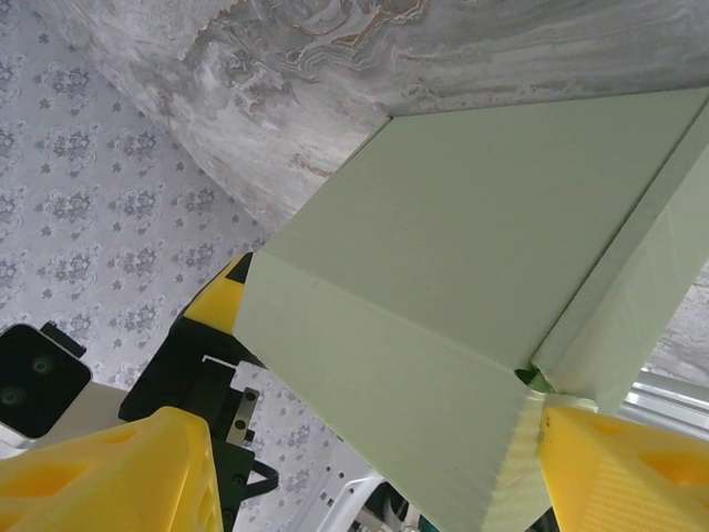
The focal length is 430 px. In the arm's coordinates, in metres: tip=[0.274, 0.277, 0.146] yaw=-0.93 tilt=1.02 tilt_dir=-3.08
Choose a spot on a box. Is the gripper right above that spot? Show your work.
Box: at (464, 244)
Going straight down, the gripper lands at: (653, 61)
Gap right in the picture ≈ -0.009 m
Gap up in the picture ≈ -0.024 m
Picture right, in the arm's axes = (cos(yaw), sin(yaw)) = (cos(-0.93), sin(-0.93)) = (0.598, -0.802)
Picture up, in the arm's axes = (-sin(yaw), cos(yaw)) = (0.802, 0.598)
Move = gap right * picture right + gap up * picture up = -0.009 * (0.598, -0.802) + (-0.024) * (0.802, 0.598) = (-0.025, -0.007) m
Goal = tip + move = (0.274, 0.277) + (-0.025, -0.007) = (0.249, 0.270) m
Length of the move = sqrt((-0.025)^2 + (-0.007)^2) = 0.026 m
Lined up (within 0.02 m)? 0.026 >= 0.02, so no
